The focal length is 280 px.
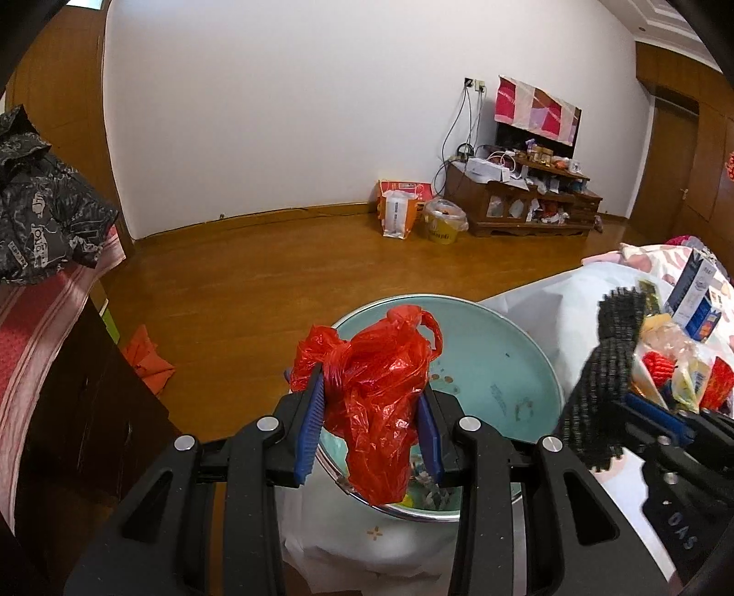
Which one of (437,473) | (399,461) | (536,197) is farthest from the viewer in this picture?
(536,197)

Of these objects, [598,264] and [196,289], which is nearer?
[598,264]

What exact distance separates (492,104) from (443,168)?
2.215 feet

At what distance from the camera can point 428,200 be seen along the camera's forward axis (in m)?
1.683

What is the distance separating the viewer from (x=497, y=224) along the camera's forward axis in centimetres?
170.1

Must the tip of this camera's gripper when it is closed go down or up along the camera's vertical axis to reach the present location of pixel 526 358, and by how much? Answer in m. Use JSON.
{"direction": "down", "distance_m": 0.023}

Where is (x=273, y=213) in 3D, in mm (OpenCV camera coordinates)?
(-638, -597, 1792)

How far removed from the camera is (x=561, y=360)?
21.8cm

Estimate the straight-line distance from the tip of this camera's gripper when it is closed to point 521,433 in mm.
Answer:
205

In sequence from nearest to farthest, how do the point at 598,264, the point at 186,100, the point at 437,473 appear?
the point at 437,473 < the point at 598,264 < the point at 186,100

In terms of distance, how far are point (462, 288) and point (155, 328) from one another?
1.468 metres

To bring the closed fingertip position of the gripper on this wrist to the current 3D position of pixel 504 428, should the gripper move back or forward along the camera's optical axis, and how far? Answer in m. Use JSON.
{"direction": "forward", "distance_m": 0.138}

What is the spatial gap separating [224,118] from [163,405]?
1615mm

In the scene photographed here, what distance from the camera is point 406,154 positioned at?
175.1 centimetres

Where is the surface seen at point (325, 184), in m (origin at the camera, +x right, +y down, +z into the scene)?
(-0.282, -0.788, 1.782)

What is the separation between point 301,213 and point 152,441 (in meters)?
1.658

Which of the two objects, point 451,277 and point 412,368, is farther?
point 451,277

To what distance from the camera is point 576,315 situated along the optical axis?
0.848ft

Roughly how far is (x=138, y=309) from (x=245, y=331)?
68.9 cm

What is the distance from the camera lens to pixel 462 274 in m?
1.417

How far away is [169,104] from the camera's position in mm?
1095

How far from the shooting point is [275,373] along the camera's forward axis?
36.42 inches

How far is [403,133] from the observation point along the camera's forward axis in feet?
5.403

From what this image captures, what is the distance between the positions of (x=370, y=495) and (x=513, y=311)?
397mm

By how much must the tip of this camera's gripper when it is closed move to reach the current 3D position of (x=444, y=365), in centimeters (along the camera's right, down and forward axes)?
(9.7, 4.6, 21.3)

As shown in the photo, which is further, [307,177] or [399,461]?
[307,177]

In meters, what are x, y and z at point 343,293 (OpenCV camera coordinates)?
(-0.107, -0.038, 1.267)
